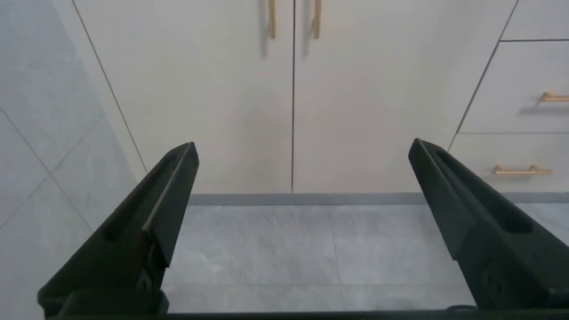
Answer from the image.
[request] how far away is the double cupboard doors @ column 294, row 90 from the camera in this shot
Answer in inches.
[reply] 25 in
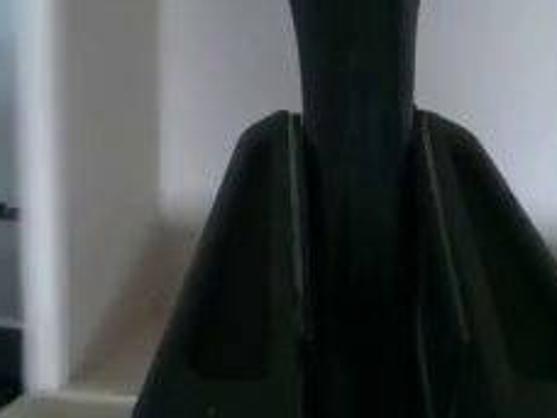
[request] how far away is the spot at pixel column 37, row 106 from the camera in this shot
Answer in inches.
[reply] 14 in
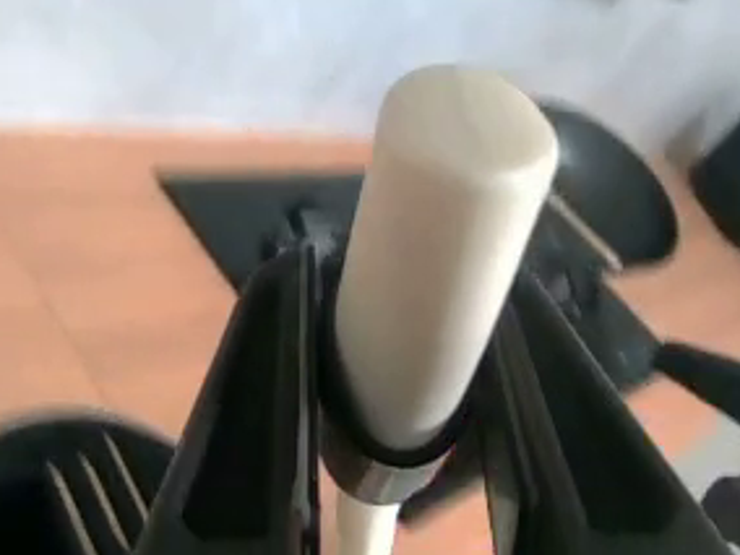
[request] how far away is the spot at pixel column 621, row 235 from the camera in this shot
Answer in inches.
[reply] 45 in
